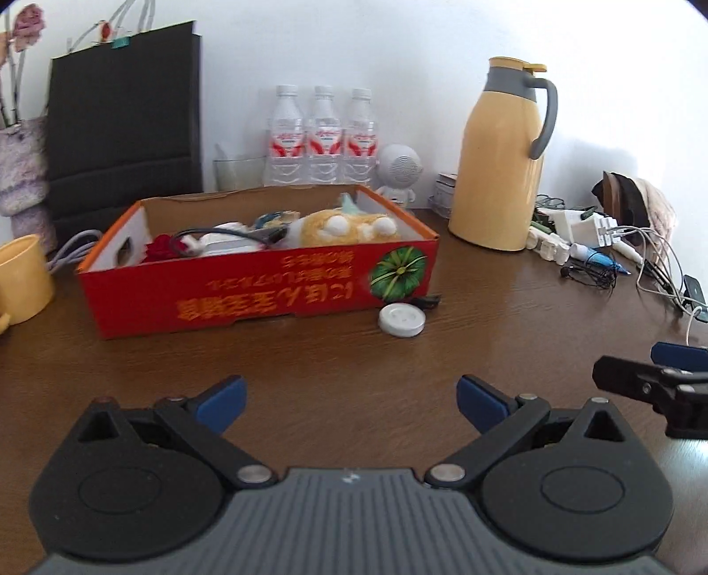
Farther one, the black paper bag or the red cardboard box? the black paper bag
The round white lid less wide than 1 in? nope
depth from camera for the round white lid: 11.3 in
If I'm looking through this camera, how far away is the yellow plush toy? 12.0 in
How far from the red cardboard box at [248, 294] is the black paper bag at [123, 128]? 13.0 in
